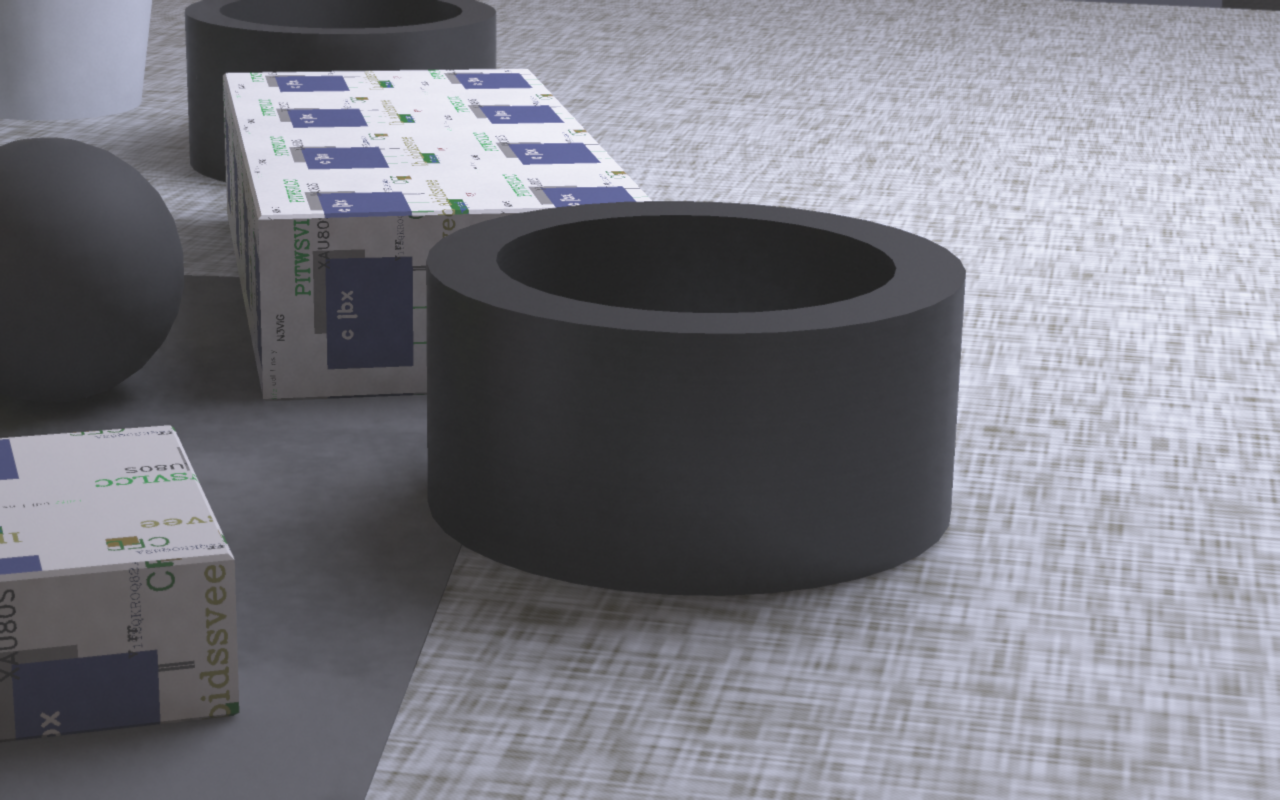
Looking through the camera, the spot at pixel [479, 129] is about 614 millimetres away.
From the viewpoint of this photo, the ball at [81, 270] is 498 millimetres away.
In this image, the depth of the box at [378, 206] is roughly 529 millimetres.
